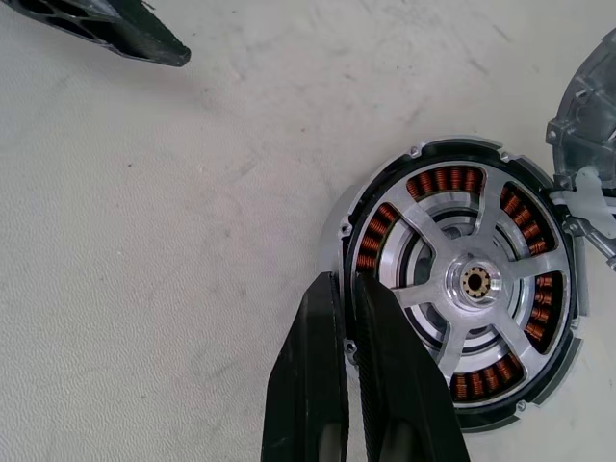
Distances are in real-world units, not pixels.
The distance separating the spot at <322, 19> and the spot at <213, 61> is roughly 5 cm.
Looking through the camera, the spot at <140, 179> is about 13 cm away.
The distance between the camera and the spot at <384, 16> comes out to 16 cm.
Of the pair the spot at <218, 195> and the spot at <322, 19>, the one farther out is the spot at <322, 19>.
